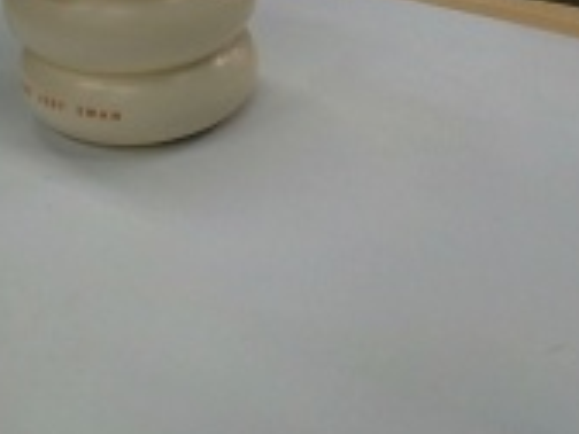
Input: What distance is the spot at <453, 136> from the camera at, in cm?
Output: 31.5cm.
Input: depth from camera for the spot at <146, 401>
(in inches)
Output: 8.0in.
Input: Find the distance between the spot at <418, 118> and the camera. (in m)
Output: 0.325m.
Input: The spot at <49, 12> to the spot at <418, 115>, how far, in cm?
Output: 15.9cm.
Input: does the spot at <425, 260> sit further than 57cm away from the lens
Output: Nope.
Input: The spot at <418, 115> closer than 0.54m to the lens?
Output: Yep.
